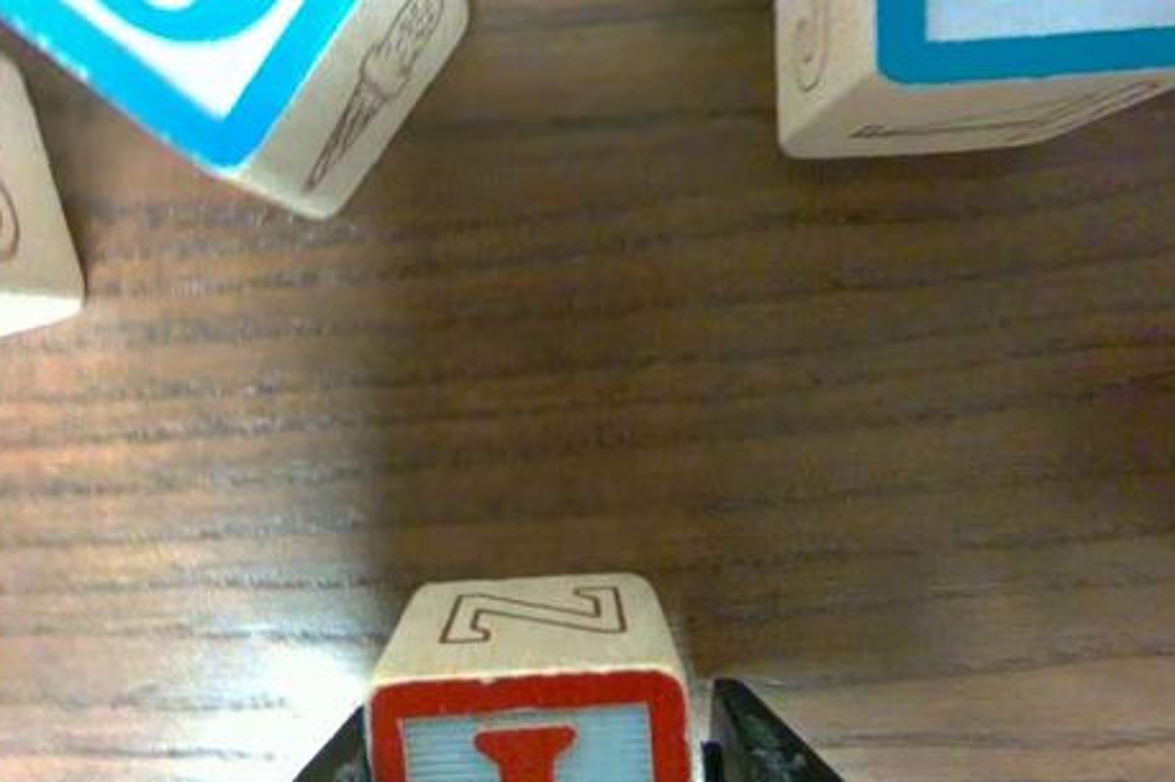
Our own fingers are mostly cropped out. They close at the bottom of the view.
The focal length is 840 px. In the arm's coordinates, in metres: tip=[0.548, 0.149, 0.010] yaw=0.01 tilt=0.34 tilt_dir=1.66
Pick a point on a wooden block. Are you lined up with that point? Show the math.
Wooden block: at (529, 755)
Going straight down, the gripper lands at: (528, 762)
Error right in the image ≈ 0.001 m
Error up in the image ≈ 0.011 m
Image right, in the arm's axes = (cos(yaw), sin(yaw)) = (cos(0.01), sin(0.01)) = (1.000, 0.010)
Image up, in the arm's axes = (-sin(yaw), cos(yaw)) = (-0.010, 1.000)
Move = error right × image right + error up × image up = 0.001 × (1.000, 0.010) + 0.011 × (-0.010, 1.000) = (0.001, 0.011) m
New position = tip + move = (0.548, 0.149) + (0.001, 0.011) = (0.549, 0.160) m
Distance to move = √(0.001² + 0.011²) = 0.011 m
Lined up (within 0.02 m)? 0.011 < 0.02, so yes
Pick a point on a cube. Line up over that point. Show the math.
Cube: at (912, 75)
Going straight down, the gripper lands at: (528, 762)
Error right in the image ≈ 0.032 m
Error up in the image ≈ 0.069 m
Image right, in the arm's axes = (cos(yaw), sin(yaw)) = (cos(0.01), sin(0.01)) = (1.000, 0.010)
Image up, in the arm's axes = (-sin(yaw), cos(yaw)) = (-0.010, 1.000)
Move = error right × image right + error up × image up = 0.032 × (1.000, 0.010) + 0.069 × (-0.010, 1.000) = (0.031, 0.069) m
New position = tip + move = (0.548, 0.149) + (0.031, 0.069) = (0.579, 0.218) m
Distance to move = √(0.031² + 0.069²) = 0.076 m
Lined up before the move (within 0.02 m)? 0.076 ≥ 0.02, so no
